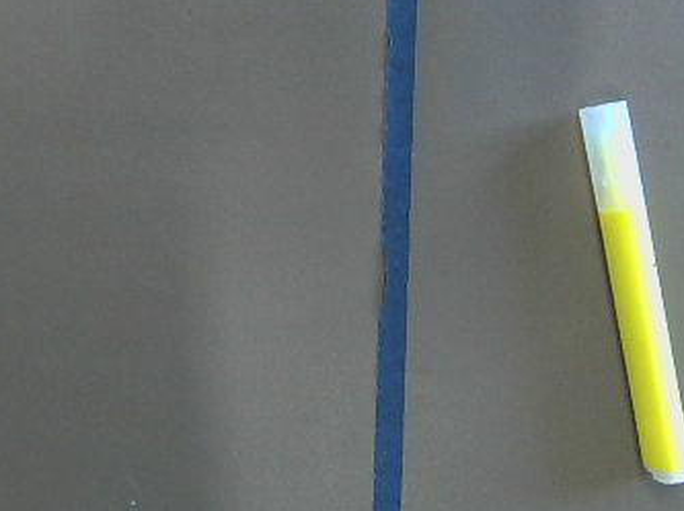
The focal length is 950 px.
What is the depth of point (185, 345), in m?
0.34
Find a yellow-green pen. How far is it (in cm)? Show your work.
Position in the image: (606, 128)
Edge pixels: (603, 106), (671, 484)
Size in the image = sqrt((671 - 603)**2 + (484 - 106)**2) = 384 px
Actual size ~ 13.3 cm
Depth = focal length * actual size / size in the image = 950 * 13.3 / 384 = 32.9 cm
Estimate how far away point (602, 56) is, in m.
0.32
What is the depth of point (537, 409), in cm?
33.7
